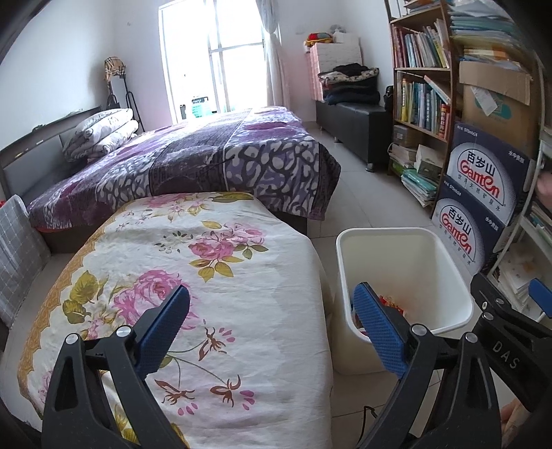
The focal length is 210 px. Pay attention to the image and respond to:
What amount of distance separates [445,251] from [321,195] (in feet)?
1.304

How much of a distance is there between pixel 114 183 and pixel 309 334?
2.564 ft

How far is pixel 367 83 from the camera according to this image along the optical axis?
54.52 inches

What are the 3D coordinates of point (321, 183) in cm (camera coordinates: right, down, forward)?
(14.6, -13.6, 61.1)

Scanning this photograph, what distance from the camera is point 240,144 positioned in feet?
1.993

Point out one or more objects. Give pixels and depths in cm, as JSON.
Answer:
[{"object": "purple patterned blanket", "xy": [207, 162], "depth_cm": 58.7}]

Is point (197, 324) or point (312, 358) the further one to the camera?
point (197, 324)

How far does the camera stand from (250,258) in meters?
0.352

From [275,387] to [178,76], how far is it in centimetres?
305.6

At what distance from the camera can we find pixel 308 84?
6.689 feet

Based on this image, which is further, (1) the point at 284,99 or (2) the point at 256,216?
(1) the point at 284,99

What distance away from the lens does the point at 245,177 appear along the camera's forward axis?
588 millimetres

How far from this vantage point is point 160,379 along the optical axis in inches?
7.38

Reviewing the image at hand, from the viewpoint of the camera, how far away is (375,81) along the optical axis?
136.5 cm

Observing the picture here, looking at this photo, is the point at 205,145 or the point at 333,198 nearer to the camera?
the point at 205,145

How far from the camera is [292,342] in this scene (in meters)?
0.229

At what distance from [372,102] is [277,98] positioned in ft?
3.626

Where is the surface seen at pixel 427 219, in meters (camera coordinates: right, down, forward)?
(0.713, -0.042, 0.786)
